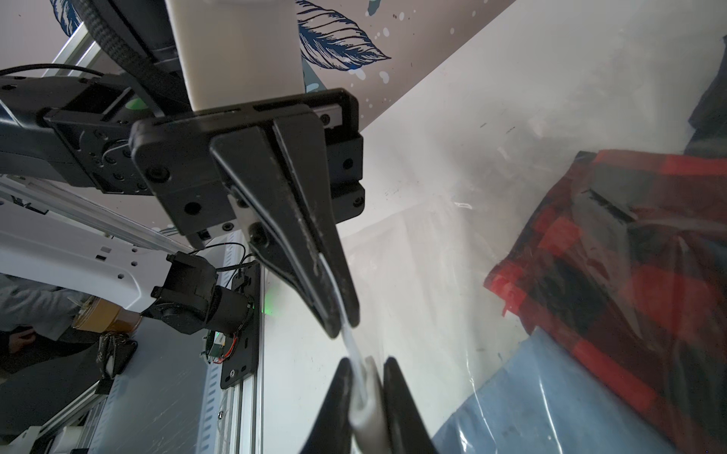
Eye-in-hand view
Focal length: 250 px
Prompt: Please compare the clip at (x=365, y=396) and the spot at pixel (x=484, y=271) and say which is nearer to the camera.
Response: the clip at (x=365, y=396)

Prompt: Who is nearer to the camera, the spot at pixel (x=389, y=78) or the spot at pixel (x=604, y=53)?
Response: the spot at pixel (x=604, y=53)

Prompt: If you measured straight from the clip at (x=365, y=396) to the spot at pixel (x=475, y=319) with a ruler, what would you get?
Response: approximately 0.206 meters

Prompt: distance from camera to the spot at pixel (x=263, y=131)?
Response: approximately 0.099 meters

